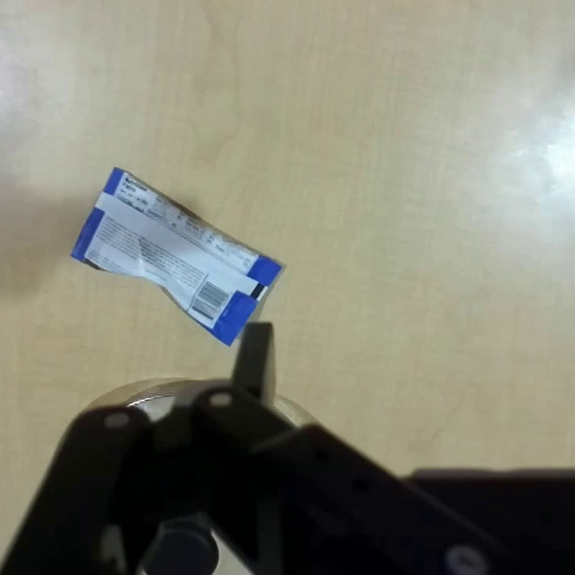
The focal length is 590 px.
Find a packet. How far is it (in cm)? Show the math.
Pixel: (170, 253)
Edges: (91, 210), (259, 305)
Apparent size = sqrt((259 - 91)^2 + (305 - 210)^2) = 193 px
Real size ≈ 13.8 cm
Distance = focal length * real size / apparent size = 590 * 13.8 / 193 = 42.2 cm
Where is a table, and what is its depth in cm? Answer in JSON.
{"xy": [434, 232], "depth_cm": 43.9}
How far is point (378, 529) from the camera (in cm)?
7.5
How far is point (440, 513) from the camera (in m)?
0.08
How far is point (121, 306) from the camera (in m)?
0.45
